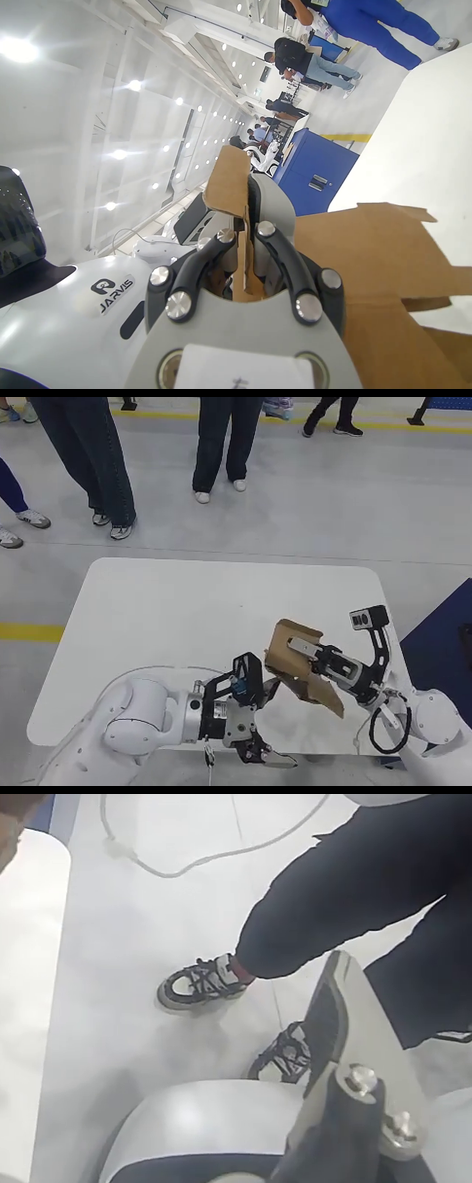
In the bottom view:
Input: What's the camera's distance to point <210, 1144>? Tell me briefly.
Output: Looking through the camera, point <210, 1144> is about 75.4 centimetres away.
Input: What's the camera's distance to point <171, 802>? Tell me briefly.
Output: Looking through the camera, point <171, 802> is about 185.5 centimetres away.
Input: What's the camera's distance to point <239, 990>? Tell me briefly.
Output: Looking through the camera, point <239, 990> is about 132.5 centimetres away.
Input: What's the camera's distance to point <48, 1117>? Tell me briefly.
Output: Looking through the camera, point <48, 1117> is about 99.5 centimetres away.
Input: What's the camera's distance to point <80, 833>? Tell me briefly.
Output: Looking through the camera, point <80, 833> is about 151.1 centimetres away.
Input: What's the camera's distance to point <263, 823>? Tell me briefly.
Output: Looking through the camera, point <263, 823> is about 204.9 centimetres away.
